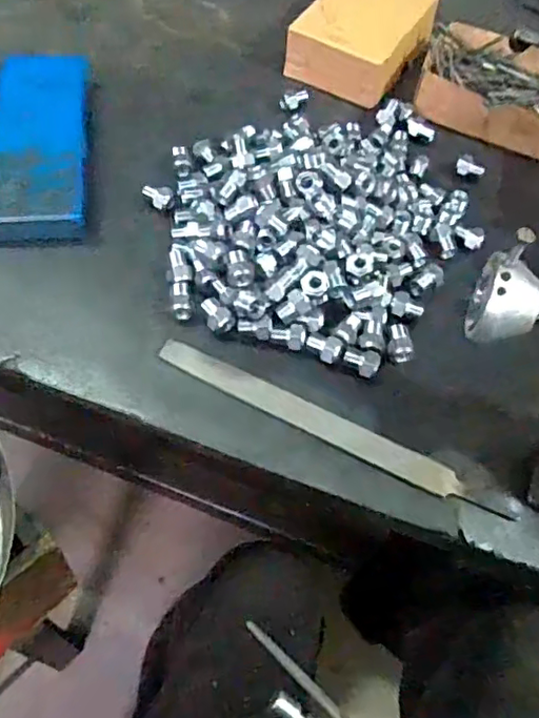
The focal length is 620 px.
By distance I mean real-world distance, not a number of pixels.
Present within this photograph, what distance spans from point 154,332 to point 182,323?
2.6 cm

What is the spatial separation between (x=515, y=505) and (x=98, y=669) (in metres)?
0.710

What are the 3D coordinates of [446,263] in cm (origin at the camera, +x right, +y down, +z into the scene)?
(16.8, -9.1, 59.3)

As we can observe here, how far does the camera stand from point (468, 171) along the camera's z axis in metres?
0.661

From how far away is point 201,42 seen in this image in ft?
2.448

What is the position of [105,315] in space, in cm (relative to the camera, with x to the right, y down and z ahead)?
(-14.5, -3.8, 54.1)

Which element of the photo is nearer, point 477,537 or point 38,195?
point 477,537

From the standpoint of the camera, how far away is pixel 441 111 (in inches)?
27.51

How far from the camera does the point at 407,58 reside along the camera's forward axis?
29.29 inches

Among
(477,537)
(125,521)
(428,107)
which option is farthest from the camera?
(125,521)

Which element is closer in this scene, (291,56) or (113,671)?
(291,56)

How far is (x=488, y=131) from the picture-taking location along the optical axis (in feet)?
2.275

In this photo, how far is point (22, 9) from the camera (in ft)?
2.520

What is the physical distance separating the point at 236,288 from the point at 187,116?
0.859 feet

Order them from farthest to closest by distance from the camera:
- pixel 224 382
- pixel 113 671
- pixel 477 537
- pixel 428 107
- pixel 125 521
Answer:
pixel 125 521
pixel 113 671
pixel 428 107
pixel 224 382
pixel 477 537

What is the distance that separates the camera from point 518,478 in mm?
486

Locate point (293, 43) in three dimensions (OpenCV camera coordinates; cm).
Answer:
(2.7, -36.5, 71.1)

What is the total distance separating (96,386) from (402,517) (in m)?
0.263

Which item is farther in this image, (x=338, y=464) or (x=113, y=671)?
(x=113, y=671)

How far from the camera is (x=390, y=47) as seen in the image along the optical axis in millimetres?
684

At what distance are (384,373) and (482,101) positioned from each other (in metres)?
0.365

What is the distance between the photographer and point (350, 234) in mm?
553

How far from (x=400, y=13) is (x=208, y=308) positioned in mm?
450
